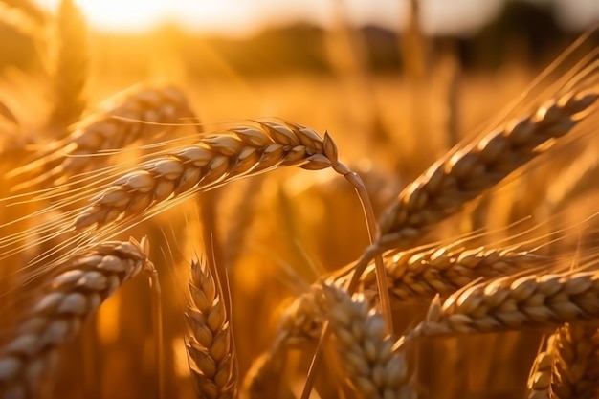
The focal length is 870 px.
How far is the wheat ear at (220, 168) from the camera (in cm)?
28.1
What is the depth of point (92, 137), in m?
0.362
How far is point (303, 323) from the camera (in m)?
0.332
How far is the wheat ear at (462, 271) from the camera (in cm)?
30.7
